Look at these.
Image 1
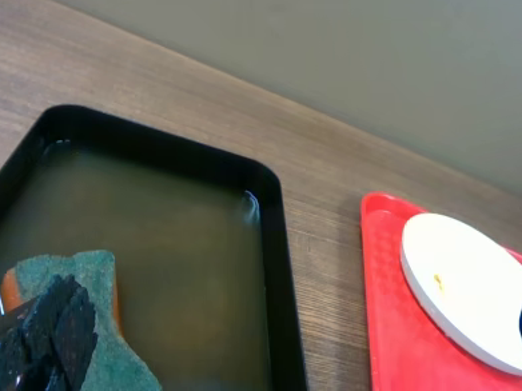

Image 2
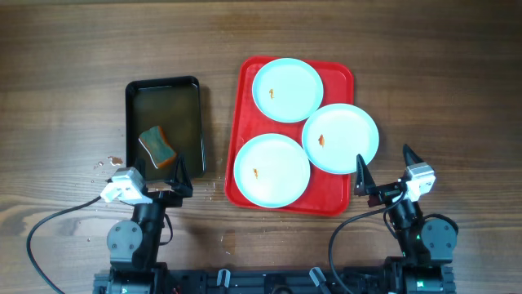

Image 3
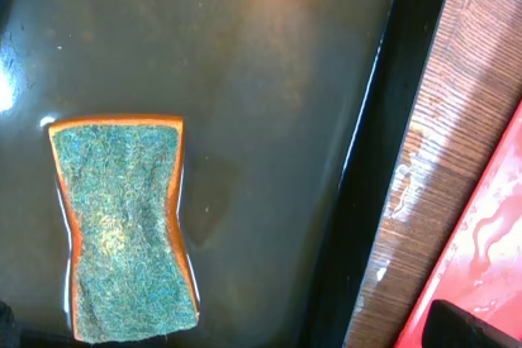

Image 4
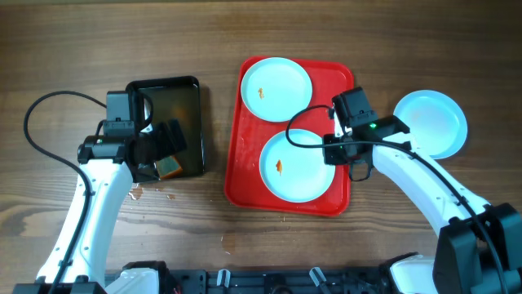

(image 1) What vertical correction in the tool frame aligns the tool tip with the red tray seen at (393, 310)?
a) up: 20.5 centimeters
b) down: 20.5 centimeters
b) down: 20.5 centimeters
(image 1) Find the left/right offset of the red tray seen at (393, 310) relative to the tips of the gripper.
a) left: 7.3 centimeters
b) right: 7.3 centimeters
b) right: 7.3 centimeters
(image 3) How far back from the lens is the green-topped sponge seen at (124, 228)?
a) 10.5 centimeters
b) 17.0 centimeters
b) 17.0 centimeters
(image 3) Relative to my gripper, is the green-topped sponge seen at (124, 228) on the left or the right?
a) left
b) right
a) left
